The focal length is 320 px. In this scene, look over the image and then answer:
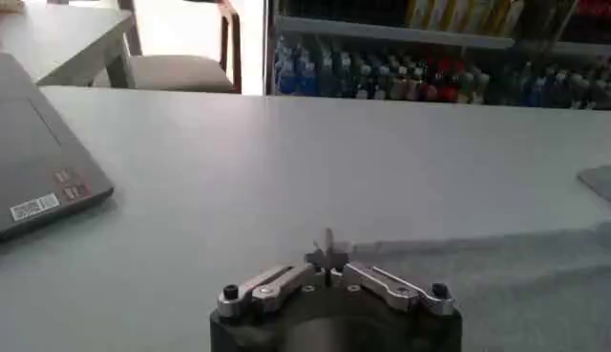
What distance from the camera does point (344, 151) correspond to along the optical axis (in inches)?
13.33

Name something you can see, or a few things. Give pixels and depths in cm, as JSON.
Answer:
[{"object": "grey shirt", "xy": [516, 276], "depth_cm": 23.3}]

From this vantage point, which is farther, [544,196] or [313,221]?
[544,196]

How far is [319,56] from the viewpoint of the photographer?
3.844 feet

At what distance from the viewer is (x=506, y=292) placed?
221 millimetres

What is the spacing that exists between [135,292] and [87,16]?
64.8 cm

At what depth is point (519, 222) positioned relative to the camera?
11.06 inches

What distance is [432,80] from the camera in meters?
1.215

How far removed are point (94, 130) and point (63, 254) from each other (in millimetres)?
161

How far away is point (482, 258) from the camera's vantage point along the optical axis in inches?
9.57

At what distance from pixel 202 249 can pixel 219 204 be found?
0.046 metres

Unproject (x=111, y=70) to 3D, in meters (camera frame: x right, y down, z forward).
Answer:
(-0.432, -0.242, 0.691)

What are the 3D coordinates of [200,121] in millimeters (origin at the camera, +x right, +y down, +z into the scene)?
(-120, -65, 353)

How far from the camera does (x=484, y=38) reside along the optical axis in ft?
3.697

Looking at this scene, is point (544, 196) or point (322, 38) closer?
point (544, 196)

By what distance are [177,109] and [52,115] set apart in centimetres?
11.9

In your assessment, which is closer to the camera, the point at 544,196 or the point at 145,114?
the point at 544,196

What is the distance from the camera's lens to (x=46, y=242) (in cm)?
21.2
